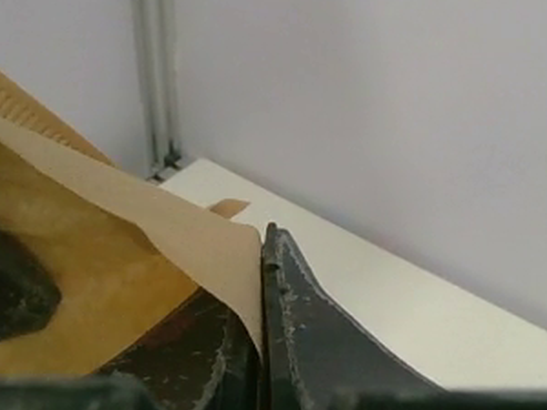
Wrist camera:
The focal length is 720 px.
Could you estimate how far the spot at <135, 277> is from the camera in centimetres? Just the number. 14.5
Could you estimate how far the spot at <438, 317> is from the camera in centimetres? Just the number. 68.2
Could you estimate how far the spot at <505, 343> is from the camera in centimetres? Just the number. 66.1
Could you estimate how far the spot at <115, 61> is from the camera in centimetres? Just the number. 79.0
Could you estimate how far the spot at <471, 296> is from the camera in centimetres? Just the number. 70.4
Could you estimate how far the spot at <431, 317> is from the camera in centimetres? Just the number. 68.2
